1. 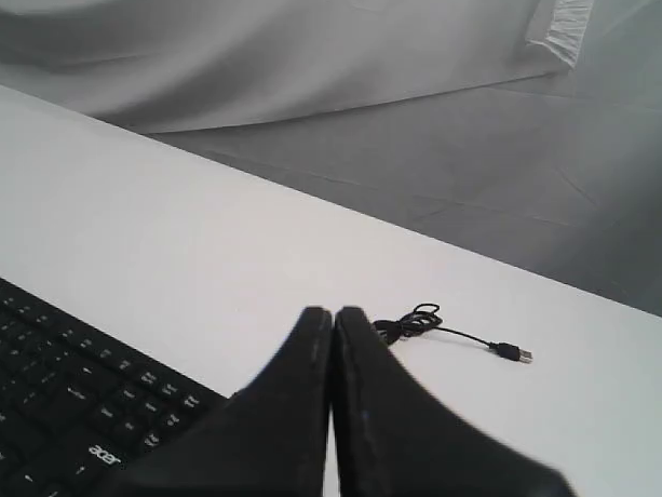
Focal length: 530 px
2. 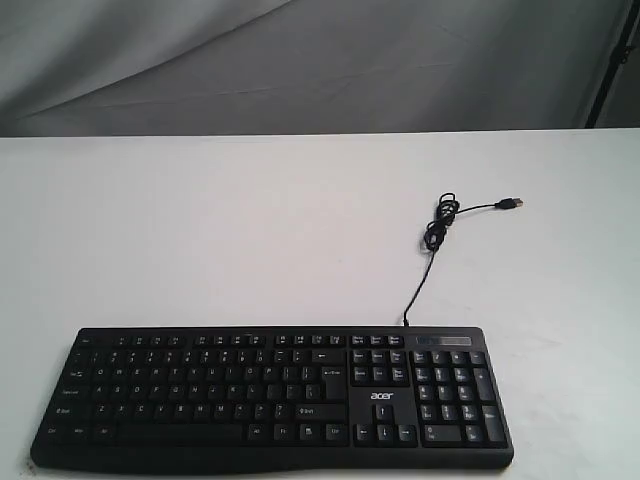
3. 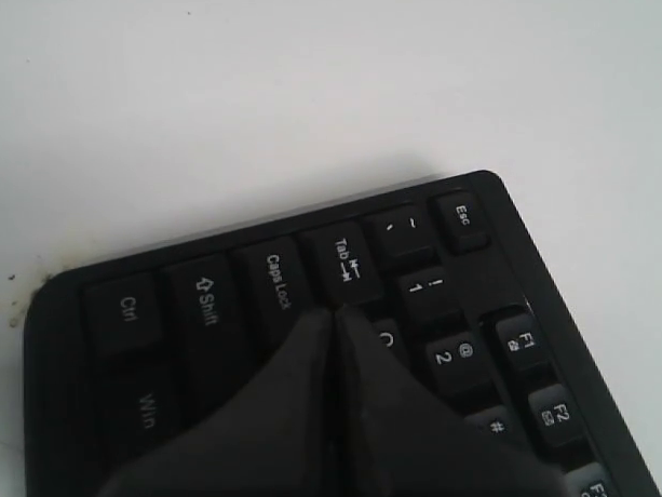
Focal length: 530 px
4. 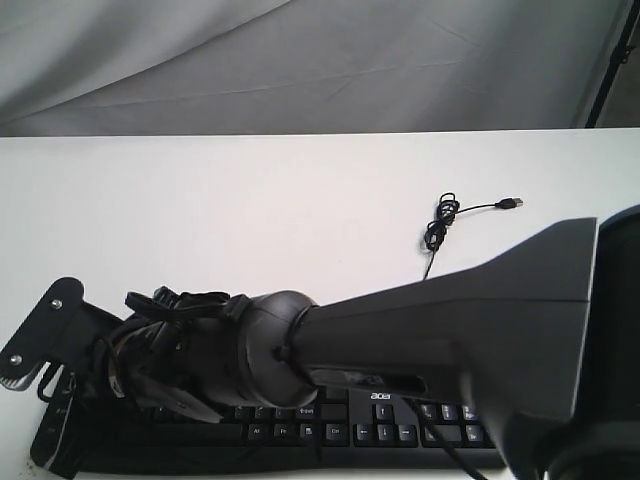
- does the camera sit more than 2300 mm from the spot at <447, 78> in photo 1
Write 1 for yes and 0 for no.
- 0
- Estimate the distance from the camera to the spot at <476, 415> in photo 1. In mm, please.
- 451 mm
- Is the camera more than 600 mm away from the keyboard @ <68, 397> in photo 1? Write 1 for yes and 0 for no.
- 0
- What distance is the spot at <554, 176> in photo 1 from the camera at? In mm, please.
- 1058 mm
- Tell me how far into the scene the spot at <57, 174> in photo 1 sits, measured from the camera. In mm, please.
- 688 mm
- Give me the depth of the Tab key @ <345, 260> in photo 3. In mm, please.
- 145 mm
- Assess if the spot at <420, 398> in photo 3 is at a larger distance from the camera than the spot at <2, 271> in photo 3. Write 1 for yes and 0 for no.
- 0
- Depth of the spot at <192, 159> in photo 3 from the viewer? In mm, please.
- 173 mm
